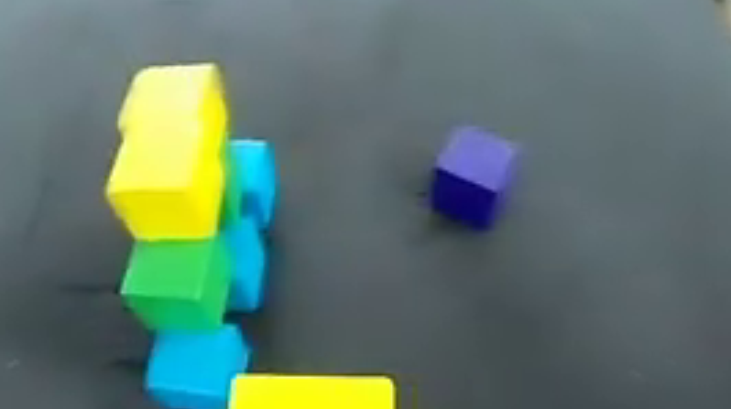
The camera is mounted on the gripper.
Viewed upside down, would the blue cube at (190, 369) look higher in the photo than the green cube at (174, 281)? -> yes
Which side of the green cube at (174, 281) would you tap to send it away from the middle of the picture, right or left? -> right
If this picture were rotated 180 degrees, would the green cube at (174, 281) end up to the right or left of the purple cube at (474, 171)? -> right
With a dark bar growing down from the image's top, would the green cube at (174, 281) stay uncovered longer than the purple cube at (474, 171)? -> yes
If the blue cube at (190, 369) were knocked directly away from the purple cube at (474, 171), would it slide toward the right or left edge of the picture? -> left
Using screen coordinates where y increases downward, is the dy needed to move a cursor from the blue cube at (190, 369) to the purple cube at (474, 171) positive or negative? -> negative
